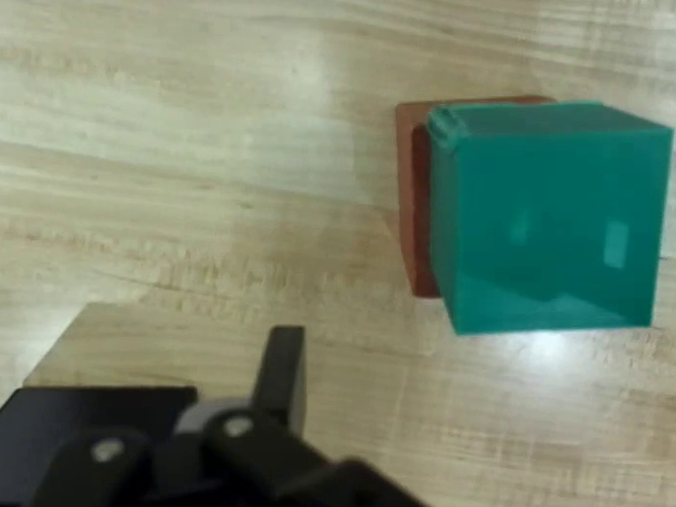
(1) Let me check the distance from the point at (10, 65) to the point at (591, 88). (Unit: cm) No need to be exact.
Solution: 19
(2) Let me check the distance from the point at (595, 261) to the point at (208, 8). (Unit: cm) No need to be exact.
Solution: 15
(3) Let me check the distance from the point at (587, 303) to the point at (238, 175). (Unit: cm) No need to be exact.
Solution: 13
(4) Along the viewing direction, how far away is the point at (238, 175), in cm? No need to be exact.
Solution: 24
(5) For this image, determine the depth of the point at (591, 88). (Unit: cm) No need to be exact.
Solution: 23
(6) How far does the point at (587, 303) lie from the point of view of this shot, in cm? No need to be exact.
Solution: 15
